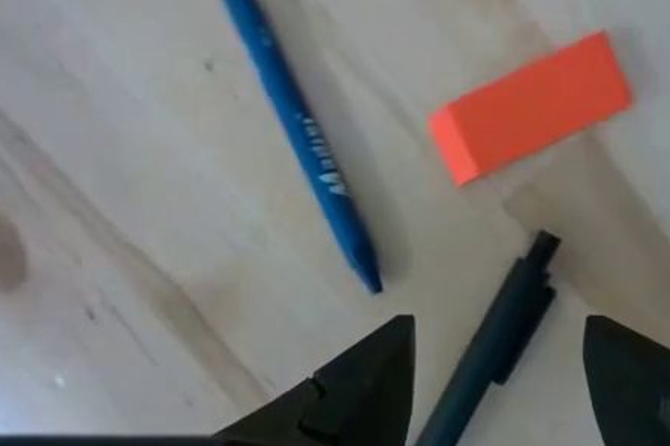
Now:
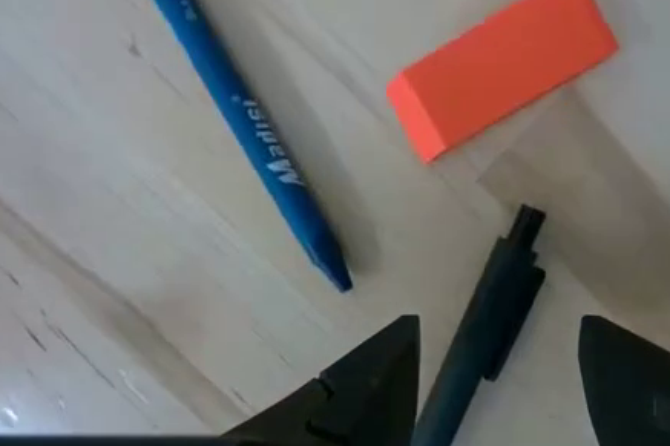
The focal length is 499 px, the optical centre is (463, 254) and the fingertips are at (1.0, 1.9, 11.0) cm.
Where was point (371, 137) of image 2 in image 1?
[413, 160]
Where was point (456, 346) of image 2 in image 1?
[471, 352]
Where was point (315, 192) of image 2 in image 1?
[358, 203]
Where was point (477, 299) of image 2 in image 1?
[494, 310]
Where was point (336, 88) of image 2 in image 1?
[385, 114]
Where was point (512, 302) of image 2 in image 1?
[524, 315]
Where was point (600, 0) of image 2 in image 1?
[621, 61]
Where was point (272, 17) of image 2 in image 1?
[336, 49]
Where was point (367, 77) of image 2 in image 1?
[414, 106]
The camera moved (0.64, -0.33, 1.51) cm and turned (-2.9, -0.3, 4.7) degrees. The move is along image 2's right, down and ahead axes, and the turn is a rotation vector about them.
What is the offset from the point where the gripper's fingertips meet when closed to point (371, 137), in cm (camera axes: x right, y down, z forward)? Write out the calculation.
In image 1: (413, 160)
Lens distortion: small
Corrected for the turn = (413, 160) rotated by (2.9, 0.3, -4.7) degrees = (406, 138)
Shift in x = 406 − 371 = 35 px
Pixels from centre = 406 − 463 = -57 px
Depth = (focal length × move right − pixels from centre × move ahead) / shift = (499 × 0.64 − (-57) × 1.51) / 35 = (319.36 − (-86.07)) / 35 = 405.43 / 35 = 11.6 cm
Right of the camera = (x − centre x) × depth / focal length = (371 − 463) × 11.6 / 499 = -2.1 cm
Down from the camera = (y − centre y) × depth / focal length = (137 − 254) × 11.6 / 499 = -2.7 cm
From the fingertips = (right, down, depth) − fingertips = (-2.1, -2.7, 11.6) − (1.0, 1.9, 11.0) = (-3.1, -4.6, 0.6) cm
If I closed now, would that point be between the fingertips? no
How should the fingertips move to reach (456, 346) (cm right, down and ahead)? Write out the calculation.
In image 1: (471, 352)
Lens distortion: small
Corrected for the turn = (471, 352) rotated by (2.9, 0.3, -4.7) degrees = (480, 325)
Shift in x = 480 − 456 = 24 px
Pixels from centre = 480 − 463 = 17 px
Depth = (focal length × move right − pixels from centre × move ahead) / shift = (499 × 0.64 − 17 × 1.51) / 24 = (319.36 − 25.67) / 24 = 293.69 / 24 = 12.2 cm
Right of the camera = (x − centre x) × depth / focal length = (456 − 463) × 12.2 / 499 = -0.2 cm
Down from the camera = (y − centre y) × depth / focal length = (346 − 254) × 12.2 / 499 = 2.2 cm
From the fingertips = (right, down, depth) − fingertips = (-0.2, 2.2, 12.2) − (1.0, 1.9, 11.0) = (-1.2, 0.3, 1.2) cm
If I closed now, would that point be between the fingertips? maybe
